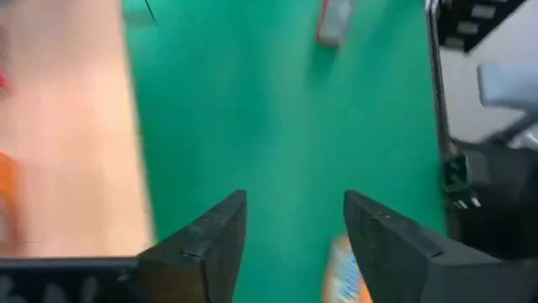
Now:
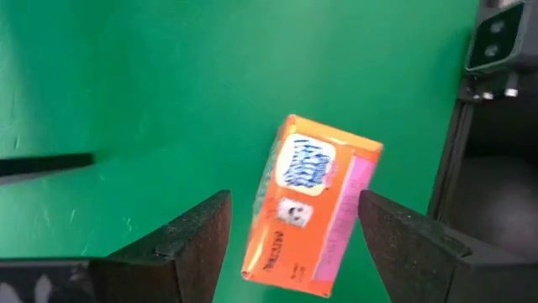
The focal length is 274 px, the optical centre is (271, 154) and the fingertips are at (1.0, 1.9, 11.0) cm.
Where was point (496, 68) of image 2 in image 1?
[462, 188]
